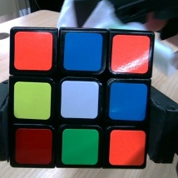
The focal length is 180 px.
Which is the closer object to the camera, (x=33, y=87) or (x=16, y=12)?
(x=33, y=87)

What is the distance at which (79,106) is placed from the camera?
0.079m

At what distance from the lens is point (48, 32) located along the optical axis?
0.239ft

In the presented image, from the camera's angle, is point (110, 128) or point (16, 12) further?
point (16, 12)

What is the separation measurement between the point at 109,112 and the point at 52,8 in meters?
1.362

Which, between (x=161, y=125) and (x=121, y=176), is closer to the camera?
(x=161, y=125)

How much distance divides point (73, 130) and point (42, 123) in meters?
0.014

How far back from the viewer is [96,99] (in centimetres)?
8.0

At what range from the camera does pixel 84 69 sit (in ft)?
0.256

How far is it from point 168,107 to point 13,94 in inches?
2.53

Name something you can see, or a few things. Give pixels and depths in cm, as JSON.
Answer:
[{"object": "puzzle cube", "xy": [80, 97], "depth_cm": 7.9}]

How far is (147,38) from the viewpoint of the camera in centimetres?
8.1

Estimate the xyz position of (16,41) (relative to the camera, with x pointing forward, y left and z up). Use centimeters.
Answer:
(7.1, 3.0, 2.0)

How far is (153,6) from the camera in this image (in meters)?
0.119

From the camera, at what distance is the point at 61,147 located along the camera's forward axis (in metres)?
0.079

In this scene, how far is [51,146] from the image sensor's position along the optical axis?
7.9 cm

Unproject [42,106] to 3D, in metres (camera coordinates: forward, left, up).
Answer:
(0.077, 0.021, -0.007)
